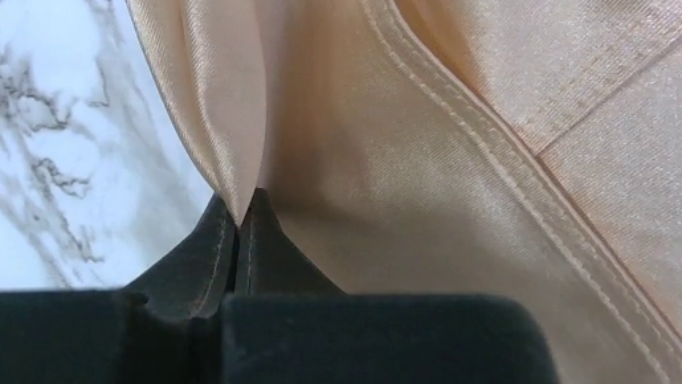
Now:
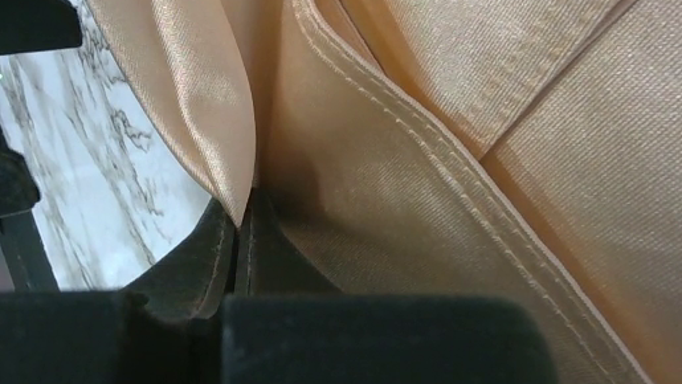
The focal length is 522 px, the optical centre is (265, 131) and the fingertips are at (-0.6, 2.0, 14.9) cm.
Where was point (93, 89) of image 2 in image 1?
[6, 139]
